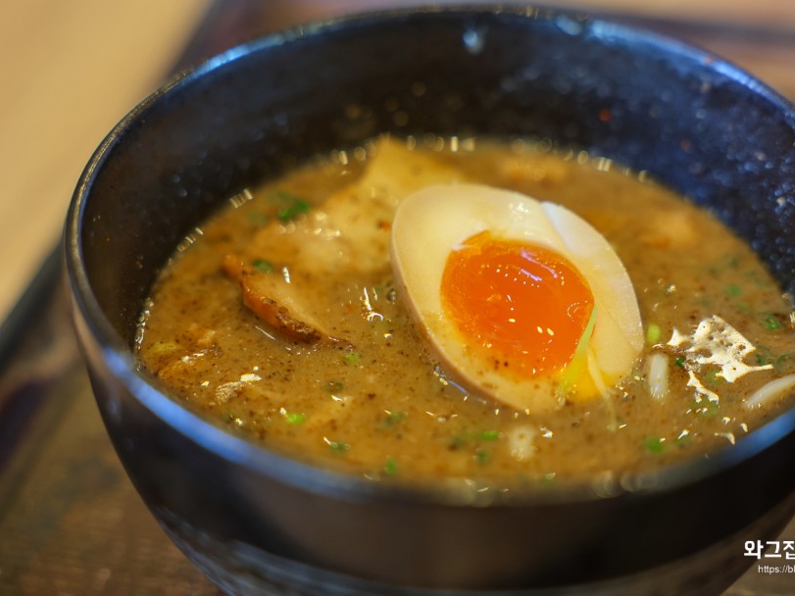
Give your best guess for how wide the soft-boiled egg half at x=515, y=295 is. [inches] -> 1.5 in.
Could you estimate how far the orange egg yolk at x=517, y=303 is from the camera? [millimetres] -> 279 mm.
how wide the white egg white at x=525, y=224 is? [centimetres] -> 4.0 cm.
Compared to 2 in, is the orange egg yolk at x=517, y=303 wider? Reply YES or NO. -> NO.
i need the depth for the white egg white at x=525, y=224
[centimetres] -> 29.7 cm.
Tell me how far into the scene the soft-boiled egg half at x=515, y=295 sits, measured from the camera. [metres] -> 0.281 m.
